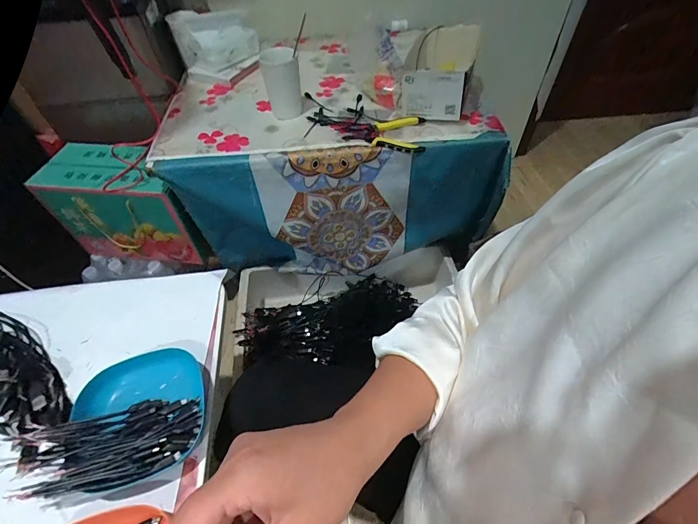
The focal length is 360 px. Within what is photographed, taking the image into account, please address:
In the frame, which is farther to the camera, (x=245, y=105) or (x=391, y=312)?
(x=391, y=312)

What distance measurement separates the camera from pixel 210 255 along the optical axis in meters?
0.904

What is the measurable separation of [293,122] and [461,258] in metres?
0.576

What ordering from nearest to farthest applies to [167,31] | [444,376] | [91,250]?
[444,376] < [167,31] < [91,250]

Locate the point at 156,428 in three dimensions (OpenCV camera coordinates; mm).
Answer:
(-208, 180, 390)

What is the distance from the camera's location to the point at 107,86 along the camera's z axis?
878mm

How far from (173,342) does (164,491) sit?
0.175 meters

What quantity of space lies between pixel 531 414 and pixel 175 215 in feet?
2.578

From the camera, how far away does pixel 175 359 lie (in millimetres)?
433

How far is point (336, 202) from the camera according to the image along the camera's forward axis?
788 millimetres

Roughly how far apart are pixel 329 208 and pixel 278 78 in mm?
280

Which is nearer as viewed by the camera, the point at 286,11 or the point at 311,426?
the point at 311,426

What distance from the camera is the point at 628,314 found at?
19.8 cm

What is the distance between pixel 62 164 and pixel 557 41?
151.1cm

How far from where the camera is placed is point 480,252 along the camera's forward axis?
0.355m

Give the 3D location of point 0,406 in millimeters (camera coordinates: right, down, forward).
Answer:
(-395, 163, 409)

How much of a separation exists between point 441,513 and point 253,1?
1348mm

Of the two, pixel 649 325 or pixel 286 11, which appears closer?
pixel 649 325

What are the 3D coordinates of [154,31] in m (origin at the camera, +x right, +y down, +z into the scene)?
(-0.434, -0.514, 0.808)

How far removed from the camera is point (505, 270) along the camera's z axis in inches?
11.60

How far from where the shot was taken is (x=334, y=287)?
3.542 ft

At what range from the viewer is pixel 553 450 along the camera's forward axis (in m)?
0.208

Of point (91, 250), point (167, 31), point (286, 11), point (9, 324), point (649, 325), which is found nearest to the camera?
point (649, 325)
